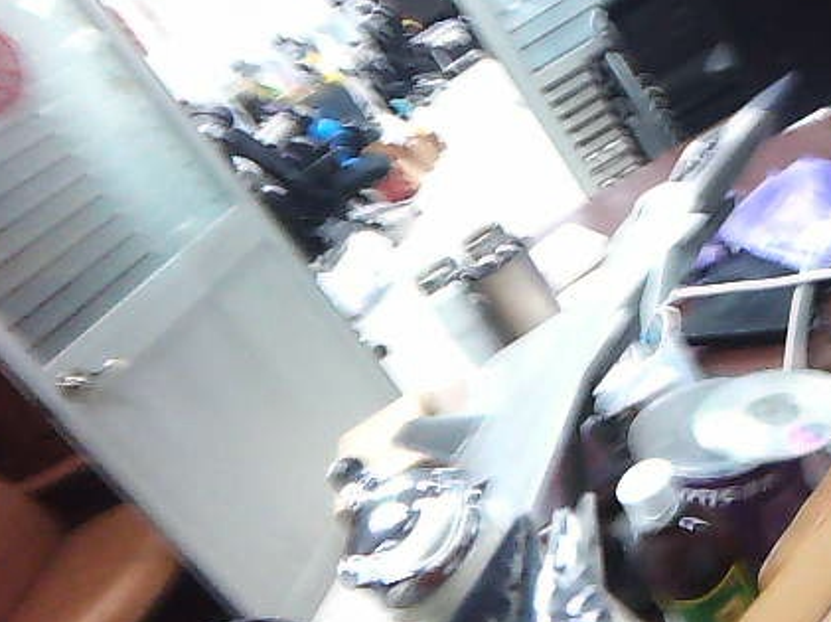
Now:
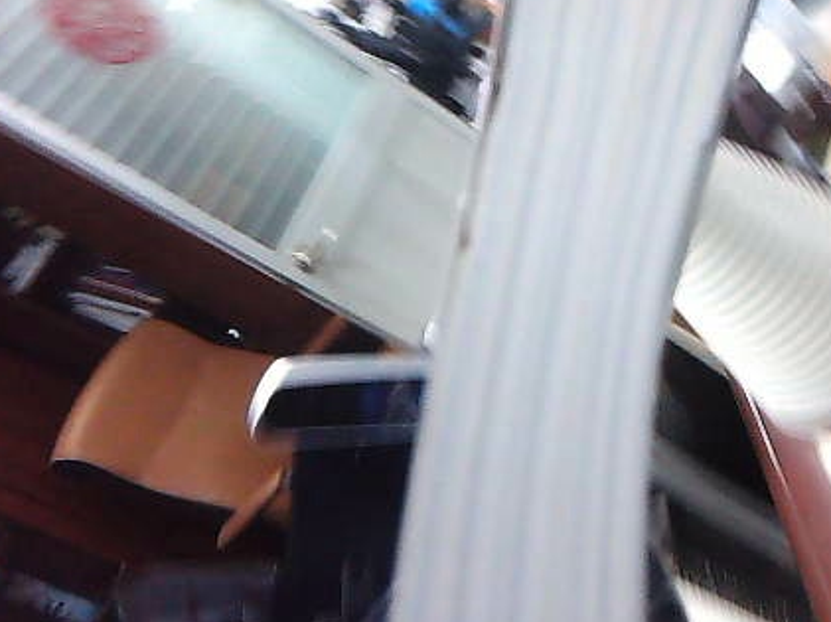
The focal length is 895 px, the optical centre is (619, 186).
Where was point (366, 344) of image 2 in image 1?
[100, 492]
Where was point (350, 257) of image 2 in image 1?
[125, 393]
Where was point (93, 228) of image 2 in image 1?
out of view
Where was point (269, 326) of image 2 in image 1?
[4, 437]
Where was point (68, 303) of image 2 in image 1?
out of view
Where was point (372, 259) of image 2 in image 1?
[152, 401]
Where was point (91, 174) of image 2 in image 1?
out of view
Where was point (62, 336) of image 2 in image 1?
out of view
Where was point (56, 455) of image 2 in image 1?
out of view
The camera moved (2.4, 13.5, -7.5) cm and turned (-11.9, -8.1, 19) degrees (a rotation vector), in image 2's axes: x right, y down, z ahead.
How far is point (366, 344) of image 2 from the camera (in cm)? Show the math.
Same point in image 1: (100, 492)
Lens distortion: small
With the camera's turn undone = (100, 492) rotated by (11.9, 8.1, -19) degrees = (362, 400)
Disparity in y = 400 - 344 = 56 px
Pixels from centre = 400 - 186 = 214 px
Depth = (focal length × move down - pixels from centre × move ahead) / disparity = (895 × 13.5 - 214 × (-7.5)) / 56 = (12082.5 - (-1605)) / 56 = 13687.5 / 56 = 244.4 cm
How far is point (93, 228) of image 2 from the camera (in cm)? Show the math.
Same point in image 1: out of view, so can't triangulate
Estimated depth ≈ 238.8 cm
